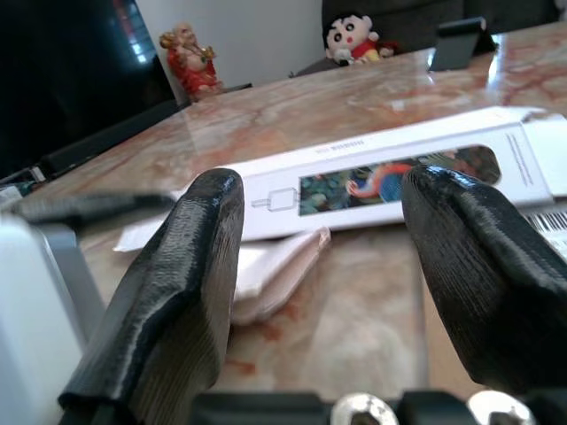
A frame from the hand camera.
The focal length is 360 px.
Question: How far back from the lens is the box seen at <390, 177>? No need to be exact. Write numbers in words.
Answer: two hundred thirty millimetres

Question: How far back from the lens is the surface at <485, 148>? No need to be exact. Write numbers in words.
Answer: two hundred thirteen millimetres

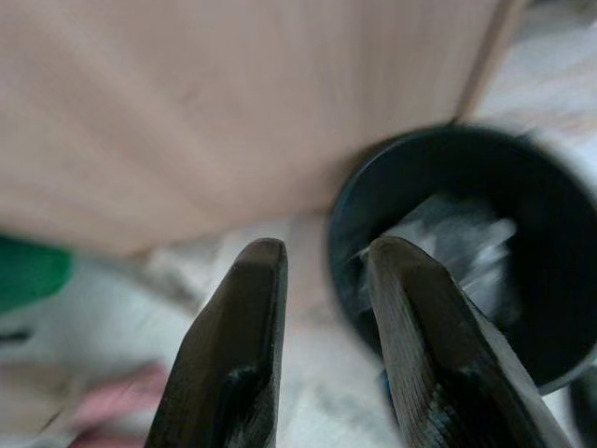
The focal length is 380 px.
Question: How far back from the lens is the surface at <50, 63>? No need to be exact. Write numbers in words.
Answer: two hundred forty-one millimetres

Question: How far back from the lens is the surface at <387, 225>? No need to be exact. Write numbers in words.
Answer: five hundred sixty millimetres

